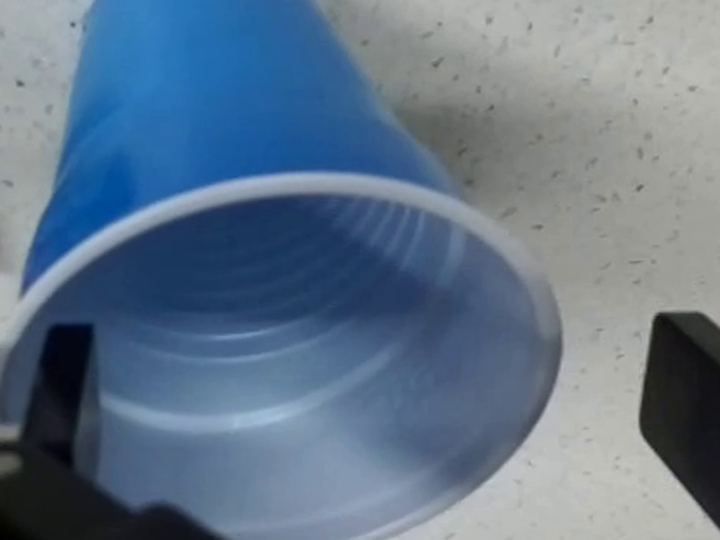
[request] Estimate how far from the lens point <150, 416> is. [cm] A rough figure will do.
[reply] 20 cm.
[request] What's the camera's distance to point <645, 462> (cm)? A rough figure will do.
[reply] 41 cm.
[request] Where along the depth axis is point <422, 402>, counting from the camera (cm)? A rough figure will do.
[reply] 20 cm.
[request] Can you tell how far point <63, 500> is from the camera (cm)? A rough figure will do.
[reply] 10 cm.
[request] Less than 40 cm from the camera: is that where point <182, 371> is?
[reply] Yes.
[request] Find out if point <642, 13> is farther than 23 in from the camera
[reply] No.
